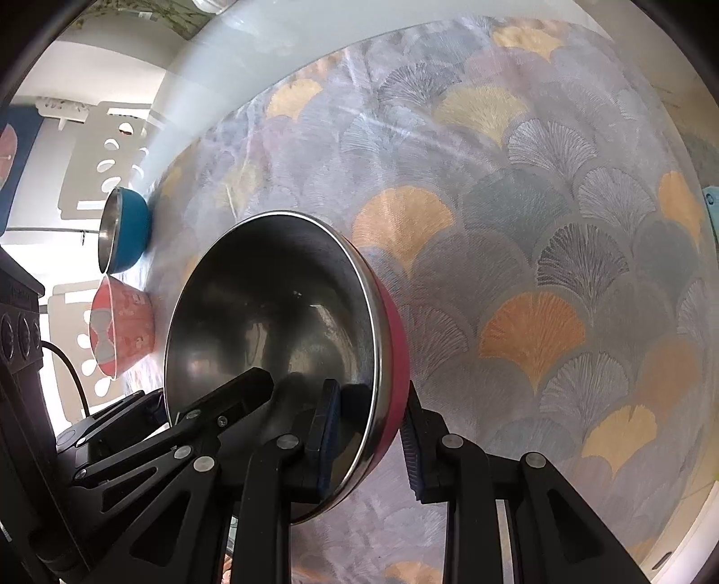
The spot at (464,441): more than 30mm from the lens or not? yes
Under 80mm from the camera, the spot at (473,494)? yes
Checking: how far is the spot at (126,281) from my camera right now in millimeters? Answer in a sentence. I'd say 338mm.
